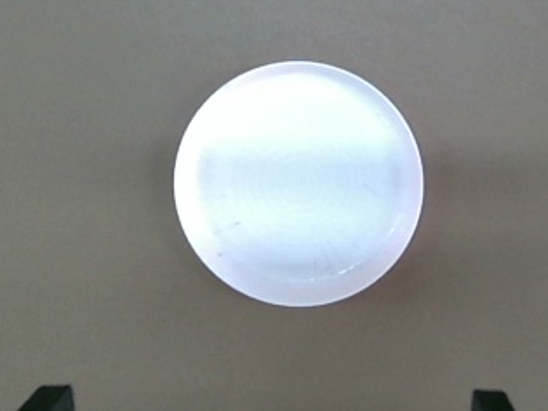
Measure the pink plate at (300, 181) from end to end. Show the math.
Physical span: about 18.8 cm
Edge pixels: (211, 96), (387, 272)
Apparent span = sqrt((387 - 211)^2 + (272 - 96)^2) = 249 px
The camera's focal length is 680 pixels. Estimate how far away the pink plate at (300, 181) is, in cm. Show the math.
Depth = focal length * physical span / apparent span = 680 * 18.8 / 249 = 51.3 cm
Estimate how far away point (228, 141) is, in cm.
51.2
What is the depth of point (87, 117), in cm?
51.6
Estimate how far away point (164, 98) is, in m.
0.512
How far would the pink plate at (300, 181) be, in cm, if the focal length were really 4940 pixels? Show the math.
Depth = focal length * physical span / apparent span = 4940 * 18.8 / 249 = 373.0 cm
